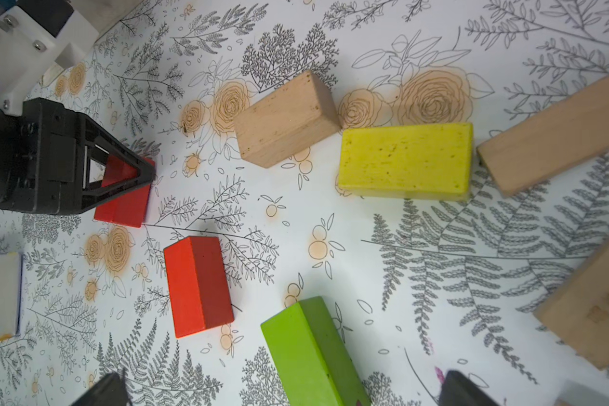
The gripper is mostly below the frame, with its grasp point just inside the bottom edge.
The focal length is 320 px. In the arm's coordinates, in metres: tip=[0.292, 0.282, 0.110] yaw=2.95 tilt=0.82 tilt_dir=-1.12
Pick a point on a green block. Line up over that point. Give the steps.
Green block: pixel (326, 394)
Going straight down, the gripper lands at: (378, 330)
Offset right in the image: about -0.017 m
Offset up in the image: about -0.026 m
Image right, in the arm's axes = (cos(yaw), sin(yaw)) = (cos(2.95), sin(2.95)) = (-0.982, 0.190)
Image up, in the arm's axes = (-sin(yaw), cos(yaw)) = (-0.190, -0.982)
Move = offset right * image right + offset up * image up = -0.017 * (-0.982, 0.190) + (-0.026) * (-0.190, -0.982) = (0.022, 0.022) m
Goal = tip + move = (0.292, 0.282) + (0.022, 0.022) = (0.314, 0.304) m
Length of the move = sqrt(0.022^2 + 0.022^2) = 0.031 m
Lined up before the move (within 0.02 m)? 0.031 >= 0.02, so no
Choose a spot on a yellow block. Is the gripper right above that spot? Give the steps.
Yellow block: pixel (413, 161)
Going straight down, the gripper lands at: (378, 330)
Offset right in the image: about 0.029 m
Offset up in the image: about 0.079 m
Image right, in the arm's axes = (cos(yaw), sin(yaw)) = (cos(2.95), sin(2.95)) = (-0.982, 0.190)
Image up, in the arm's axes = (-sin(yaw), cos(yaw)) = (-0.190, -0.982)
Move = offset right * image right + offset up * image up = 0.029 * (-0.982, 0.190) + 0.079 * (-0.190, -0.982) = (-0.043, -0.072) m
Goal = tip + move = (0.292, 0.282) + (-0.043, -0.072) = (0.249, 0.210) m
Length of the move = sqrt((-0.043)^2 + (-0.072)^2) = 0.084 m
Lined up (within 0.02 m)? 0.084 >= 0.02, so no
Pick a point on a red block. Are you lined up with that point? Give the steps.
Red block: pixel (198, 285)
Going straight down, the gripper lands at: (378, 330)
Offset right in the image: about -0.111 m
Offset up in the image: about 0.019 m
Image right, in the arm's axes = (cos(yaw), sin(yaw)) = (cos(2.95), sin(2.95)) = (-0.982, 0.190)
Image up, in the arm's axes = (-sin(yaw), cos(yaw)) = (-0.190, -0.982)
Move = offset right * image right + offset up * image up = -0.111 * (-0.982, 0.190) + 0.019 * (-0.190, -0.982) = (0.105, -0.040) m
Goal = tip + move = (0.292, 0.282) + (0.105, -0.040) = (0.397, 0.242) m
Length of the move = sqrt(0.105^2 + (-0.040)^2) = 0.112 m
Lined up (within 0.02 m)? 0.112 >= 0.02, so no
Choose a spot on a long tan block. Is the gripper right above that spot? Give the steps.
Long tan block: pixel (606, 109)
Going straight down, the gripper lands at: (378, 330)
Offset right in the image: about 0.099 m
Offset up in the image: about 0.093 m
Image right, in the arm's axes = (cos(yaw), sin(yaw)) = (cos(2.95), sin(2.95)) = (-0.982, 0.190)
Image up, in the arm's axes = (-sin(yaw), cos(yaw)) = (-0.190, -0.982)
Move = offset right * image right + offset up * image up = 0.099 * (-0.982, 0.190) + 0.093 * (-0.190, -0.982) = (-0.115, -0.073) m
Goal = tip + move = (0.292, 0.282) + (-0.115, -0.073) = (0.177, 0.209) m
Length of the move = sqrt((-0.115)^2 + (-0.073)^2) = 0.136 m
Lined up (within 0.02 m)? 0.136 >= 0.02, so no
